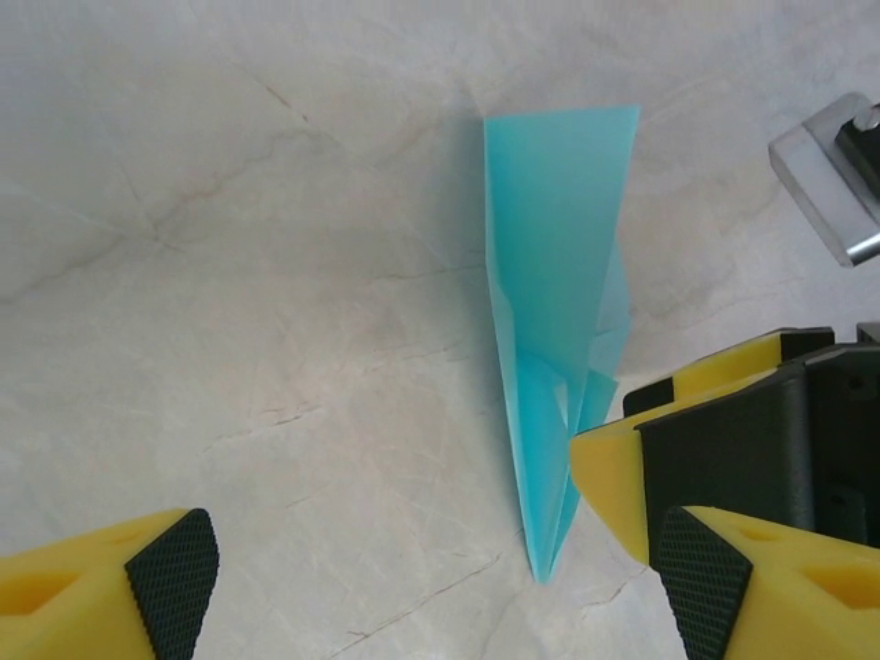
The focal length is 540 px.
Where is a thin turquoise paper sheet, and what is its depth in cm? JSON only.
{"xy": [557, 165], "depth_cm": 22.4}
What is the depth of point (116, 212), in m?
0.16
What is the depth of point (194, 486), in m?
0.17
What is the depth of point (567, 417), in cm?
22.8
